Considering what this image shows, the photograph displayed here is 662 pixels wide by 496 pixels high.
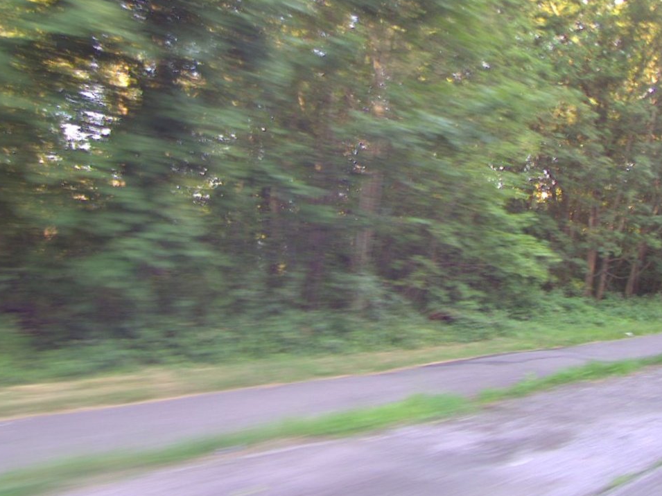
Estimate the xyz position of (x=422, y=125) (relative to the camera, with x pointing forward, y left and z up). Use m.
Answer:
(11.98, -1.51, 2.01)

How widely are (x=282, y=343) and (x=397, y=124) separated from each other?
4.02 metres

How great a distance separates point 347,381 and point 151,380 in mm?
2695

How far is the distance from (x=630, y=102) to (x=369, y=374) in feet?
55.4

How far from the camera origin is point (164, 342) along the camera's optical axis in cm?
1123

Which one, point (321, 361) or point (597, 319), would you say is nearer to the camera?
point (321, 361)

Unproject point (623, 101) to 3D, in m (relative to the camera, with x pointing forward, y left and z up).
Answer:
(24.33, -9.68, 4.70)

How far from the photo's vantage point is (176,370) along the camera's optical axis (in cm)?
948

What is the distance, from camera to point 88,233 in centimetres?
950

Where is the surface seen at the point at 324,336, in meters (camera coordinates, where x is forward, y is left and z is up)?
(12.49, 0.14, -1.54)

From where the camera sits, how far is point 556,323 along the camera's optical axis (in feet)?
60.9

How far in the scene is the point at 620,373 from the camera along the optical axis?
11.7 m

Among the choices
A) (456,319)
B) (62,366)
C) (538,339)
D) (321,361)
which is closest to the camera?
(62,366)

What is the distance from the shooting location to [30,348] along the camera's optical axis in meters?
9.69

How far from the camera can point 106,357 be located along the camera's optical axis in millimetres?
9250

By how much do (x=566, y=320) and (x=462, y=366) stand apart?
8681 mm

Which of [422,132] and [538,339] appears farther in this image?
[538,339]

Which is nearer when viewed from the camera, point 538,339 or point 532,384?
point 532,384

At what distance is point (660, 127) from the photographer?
28.3m

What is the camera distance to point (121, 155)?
9.41 m

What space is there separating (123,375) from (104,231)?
6.32 ft

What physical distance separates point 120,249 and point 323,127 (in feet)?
21.1

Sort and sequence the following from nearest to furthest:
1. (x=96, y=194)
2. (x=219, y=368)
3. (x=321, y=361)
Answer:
(x=96, y=194) → (x=219, y=368) → (x=321, y=361)
